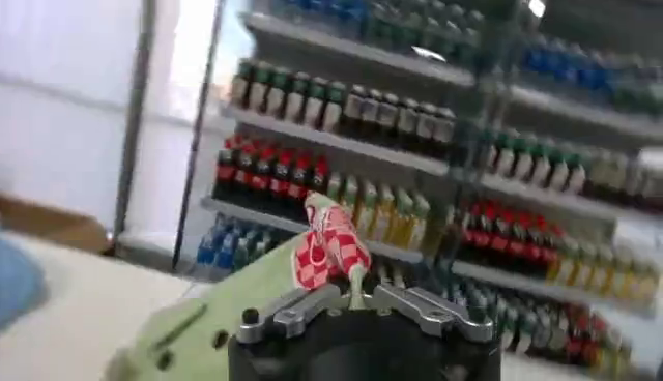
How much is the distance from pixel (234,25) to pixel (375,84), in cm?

~79.4 cm

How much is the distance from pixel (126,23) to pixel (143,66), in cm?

~23.0 cm

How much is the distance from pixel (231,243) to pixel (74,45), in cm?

~145.8 cm

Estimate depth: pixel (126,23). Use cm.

~176.6 cm

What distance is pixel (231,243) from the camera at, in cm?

~134.8 cm

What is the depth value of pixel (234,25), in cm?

~169.9 cm

